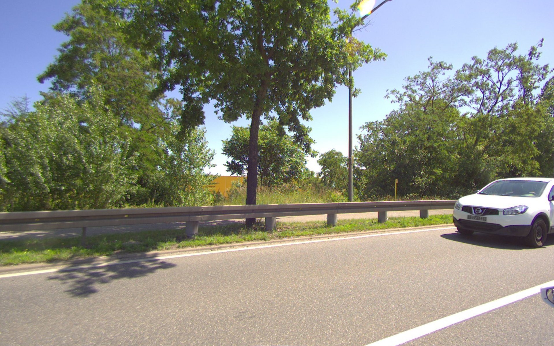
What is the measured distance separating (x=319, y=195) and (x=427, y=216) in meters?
5.25

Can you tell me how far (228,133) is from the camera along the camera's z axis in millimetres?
18585

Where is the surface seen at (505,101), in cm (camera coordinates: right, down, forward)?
(1445, -453, 1811)

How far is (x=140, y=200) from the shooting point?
14.0m

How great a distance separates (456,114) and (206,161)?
768 inches

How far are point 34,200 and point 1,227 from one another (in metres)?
7.02

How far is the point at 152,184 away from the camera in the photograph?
49.8ft

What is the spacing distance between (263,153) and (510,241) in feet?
48.1

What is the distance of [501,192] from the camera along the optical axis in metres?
7.40

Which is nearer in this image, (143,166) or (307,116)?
(307,116)

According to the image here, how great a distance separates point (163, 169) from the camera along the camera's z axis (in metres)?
15.8

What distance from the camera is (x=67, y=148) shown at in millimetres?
10524

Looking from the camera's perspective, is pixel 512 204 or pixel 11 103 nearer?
pixel 512 204

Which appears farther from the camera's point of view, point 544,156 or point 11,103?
point 544,156

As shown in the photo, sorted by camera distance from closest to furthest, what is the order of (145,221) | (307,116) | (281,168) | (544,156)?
(145,221) < (307,116) < (281,168) < (544,156)

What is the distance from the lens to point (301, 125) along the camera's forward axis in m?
9.60

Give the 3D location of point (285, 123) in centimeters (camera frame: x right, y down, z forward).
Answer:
(20, -159, 913)

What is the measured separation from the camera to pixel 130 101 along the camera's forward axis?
16211mm

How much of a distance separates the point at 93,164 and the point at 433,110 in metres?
16.5

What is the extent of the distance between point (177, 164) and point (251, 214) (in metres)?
8.29

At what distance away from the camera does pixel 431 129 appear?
15.9 metres

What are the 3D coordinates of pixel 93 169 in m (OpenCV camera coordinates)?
(-7.17, -0.22, 10.97)

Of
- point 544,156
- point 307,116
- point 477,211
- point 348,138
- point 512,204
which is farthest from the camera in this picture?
point 544,156
